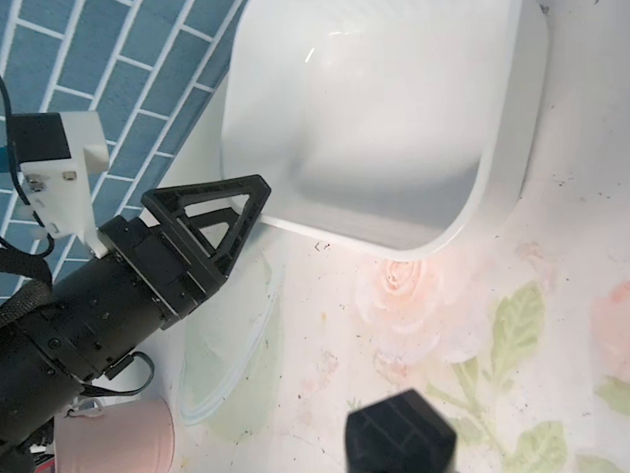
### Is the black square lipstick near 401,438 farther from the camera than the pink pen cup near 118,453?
No

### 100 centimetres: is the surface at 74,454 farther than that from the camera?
No

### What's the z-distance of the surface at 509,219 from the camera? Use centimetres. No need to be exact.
24 centimetres

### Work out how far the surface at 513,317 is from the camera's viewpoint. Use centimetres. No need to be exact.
23 centimetres

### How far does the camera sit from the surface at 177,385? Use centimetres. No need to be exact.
56 centimetres

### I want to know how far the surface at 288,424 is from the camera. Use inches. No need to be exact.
15 inches

